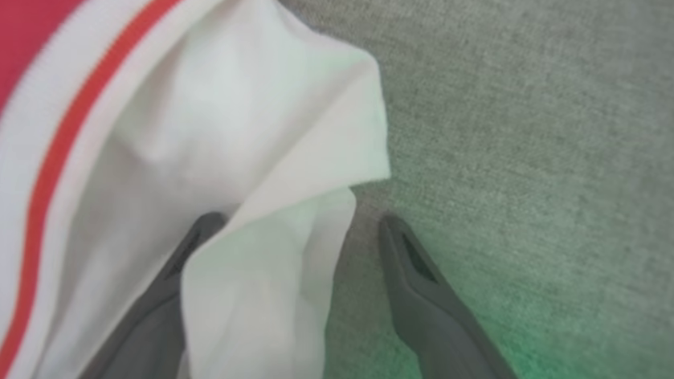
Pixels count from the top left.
> Guess how far the surface at (442, 297) is from the lens. I need it in centimeters. Return JSON.
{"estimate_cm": 8.1}
> 6 centimeters: is the surface at (439, 213) farther than that from the camera? Return JSON.
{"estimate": true}
> Give the 3D distance separating the surface at (639, 321) and the surface at (339, 237). I need it in centimeters. Return JSON.
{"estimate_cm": 6.7}
> How much distance separates the camera from the surface at (639, 321)? I need it in centimeters. Return JSON.
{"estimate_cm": 9.4}
> depth of the surface at (617, 219)
I need it in centimeters. Return JSON.
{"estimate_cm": 9.7}
> Straight-line distance, the surface at (598, 295) to the surface at (439, 213)? I need it in centimeters. Return JSON.
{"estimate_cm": 3.8}
